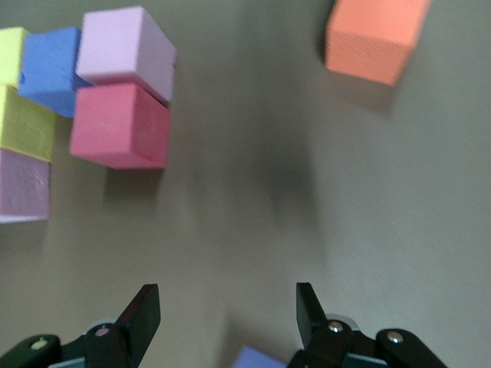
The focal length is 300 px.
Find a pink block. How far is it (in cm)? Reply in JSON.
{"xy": [121, 126], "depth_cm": 24.1}
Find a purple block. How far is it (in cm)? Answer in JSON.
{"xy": [24, 174], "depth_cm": 29.0}
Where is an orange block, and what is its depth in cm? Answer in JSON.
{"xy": [372, 34], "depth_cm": 20.9}
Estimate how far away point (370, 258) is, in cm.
23.9
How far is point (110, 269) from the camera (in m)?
0.29
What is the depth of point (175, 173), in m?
0.29
